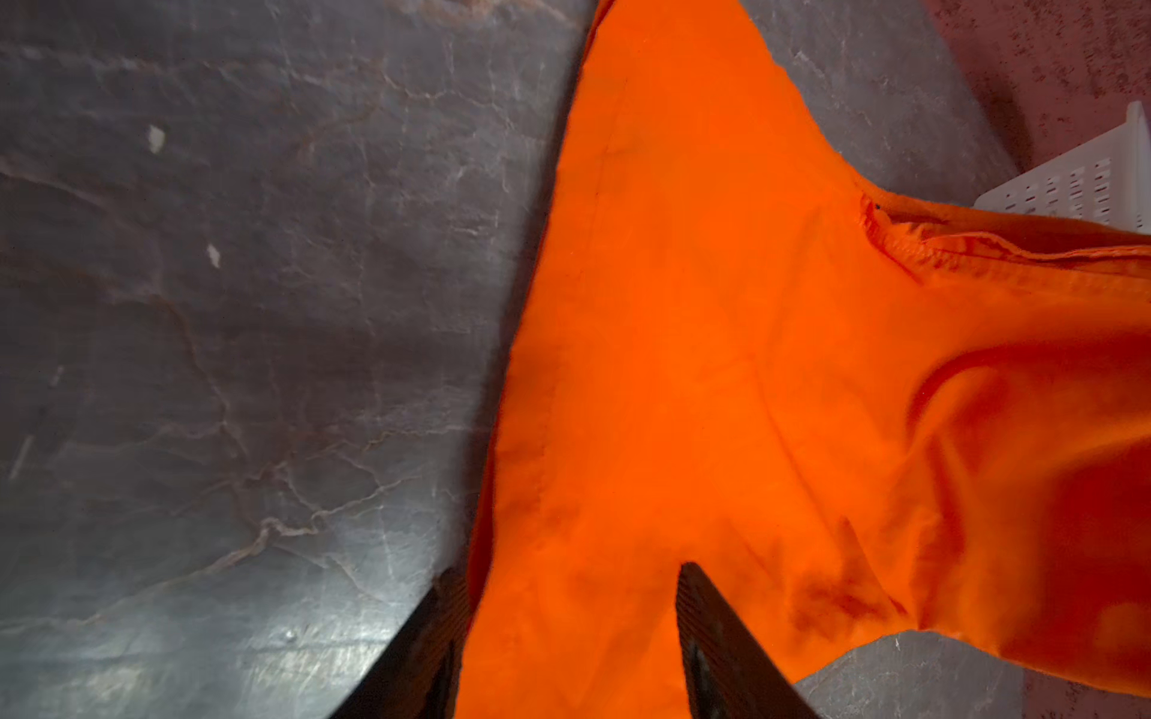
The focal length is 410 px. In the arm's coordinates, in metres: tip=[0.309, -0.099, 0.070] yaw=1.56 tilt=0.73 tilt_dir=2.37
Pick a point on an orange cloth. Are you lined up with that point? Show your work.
Orange cloth: pixel (717, 373)
Going straight down, the gripper lands at: (482, 517)
Error right in the image ~ 0.114 m
Error up in the image ~ 0.047 m
Image right, in the arm's axes = (cos(yaw), sin(yaw)) = (cos(1.56), sin(1.56)) = (0.011, 1.000)
Image up, in the arm's axes = (-sin(yaw), cos(yaw)) = (-1.000, 0.011)
Move = error right * image right + error up * image up = 0.114 * (0.011, 1.000) + 0.047 * (-1.000, 0.011) = (-0.046, 0.115) m
Target = tip + move = (0.309, -0.099) + (-0.046, 0.115) = (0.263, 0.016) m
Distance to move = sqrt((-0.046)**2 + 0.115**2) = 0.124 m
Lined up (within 0.02 m)? 0.124 >= 0.02, so no
